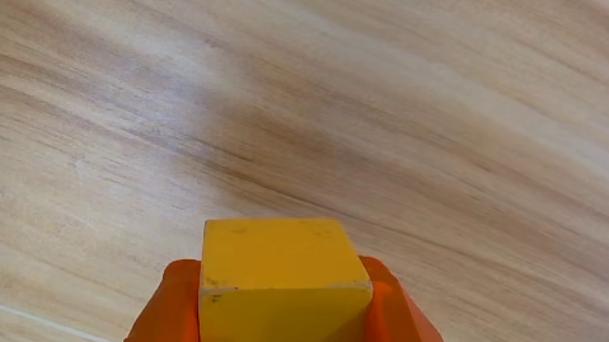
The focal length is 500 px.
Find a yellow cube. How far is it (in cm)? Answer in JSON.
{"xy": [286, 287], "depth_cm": 11.6}
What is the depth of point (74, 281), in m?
0.22
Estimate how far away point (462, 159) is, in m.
0.20
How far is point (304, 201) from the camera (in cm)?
20.5
